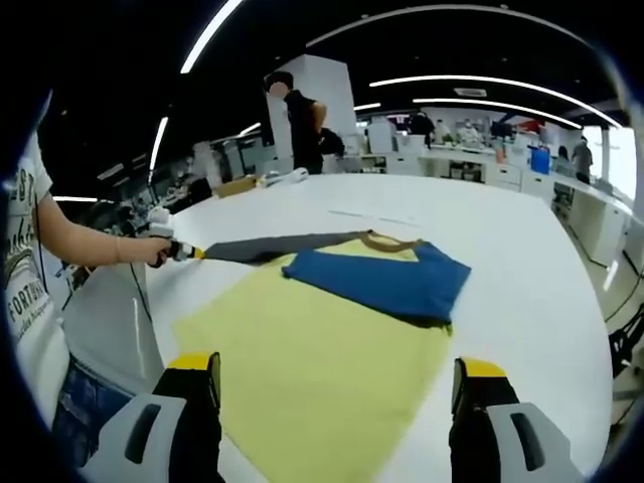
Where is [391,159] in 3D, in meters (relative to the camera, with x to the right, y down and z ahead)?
(0.719, -1.168, 2.292)

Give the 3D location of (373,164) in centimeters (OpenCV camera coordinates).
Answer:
(61.7, -135.9, 288.2)

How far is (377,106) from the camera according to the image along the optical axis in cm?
400.7

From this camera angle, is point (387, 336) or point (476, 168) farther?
point (476, 168)

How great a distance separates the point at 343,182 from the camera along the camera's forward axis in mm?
988

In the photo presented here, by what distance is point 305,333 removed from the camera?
0.260m

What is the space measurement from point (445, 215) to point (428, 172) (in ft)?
7.752

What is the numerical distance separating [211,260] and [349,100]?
12.194ft

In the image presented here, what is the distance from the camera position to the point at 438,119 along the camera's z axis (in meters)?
4.069

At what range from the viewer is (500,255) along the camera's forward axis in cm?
30.6

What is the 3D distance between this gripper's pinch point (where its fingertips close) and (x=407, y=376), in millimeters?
109

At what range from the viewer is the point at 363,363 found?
209 mm

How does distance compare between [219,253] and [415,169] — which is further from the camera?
[415,169]

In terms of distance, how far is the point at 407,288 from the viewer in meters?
0.292

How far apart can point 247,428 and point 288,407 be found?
0.053 meters

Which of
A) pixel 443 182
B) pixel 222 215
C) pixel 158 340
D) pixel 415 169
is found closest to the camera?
pixel 158 340

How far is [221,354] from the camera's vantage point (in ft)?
0.796

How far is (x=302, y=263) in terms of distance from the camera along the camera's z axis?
0.399 meters

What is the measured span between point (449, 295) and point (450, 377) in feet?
0.409

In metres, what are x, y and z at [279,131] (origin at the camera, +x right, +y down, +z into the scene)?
(-0.932, -2.240, 3.241)

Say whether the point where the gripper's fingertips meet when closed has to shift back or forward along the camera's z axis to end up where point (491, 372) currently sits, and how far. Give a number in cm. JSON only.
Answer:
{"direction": "back", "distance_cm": 6.2}

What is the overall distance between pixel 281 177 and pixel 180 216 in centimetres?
80.2

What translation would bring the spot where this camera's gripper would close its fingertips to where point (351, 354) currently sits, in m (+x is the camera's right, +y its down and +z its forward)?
(0.011, 0.054, 0.094)

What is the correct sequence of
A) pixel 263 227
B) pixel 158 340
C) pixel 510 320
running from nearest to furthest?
pixel 510 320
pixel 158 340
pixel 263 227

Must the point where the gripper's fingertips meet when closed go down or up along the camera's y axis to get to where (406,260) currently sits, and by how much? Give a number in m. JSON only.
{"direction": "up", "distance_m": 0.050}

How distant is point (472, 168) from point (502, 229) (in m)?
4.447

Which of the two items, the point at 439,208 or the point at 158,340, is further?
the point at 439,208
